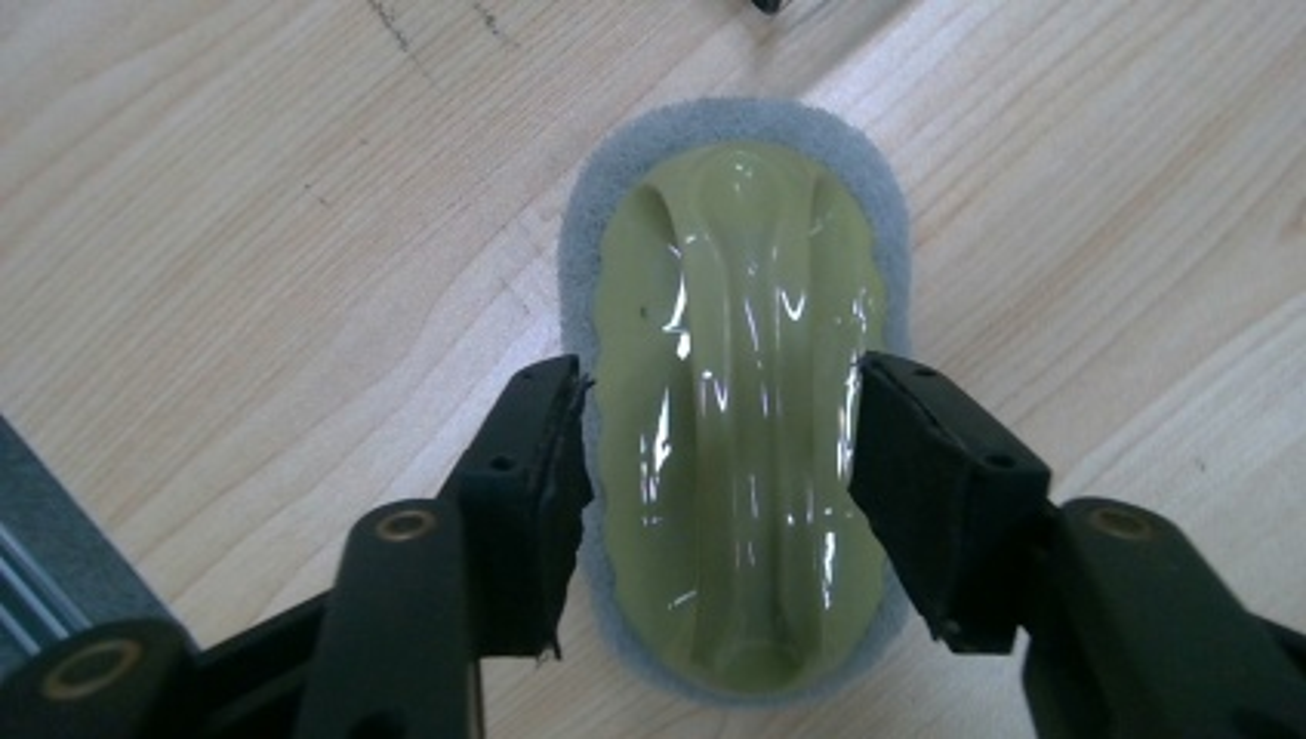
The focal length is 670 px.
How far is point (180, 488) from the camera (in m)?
0.178
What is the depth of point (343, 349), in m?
0.174
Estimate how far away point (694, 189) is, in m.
0.124
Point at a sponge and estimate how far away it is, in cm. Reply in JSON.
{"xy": [737, 254], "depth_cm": 12.7}
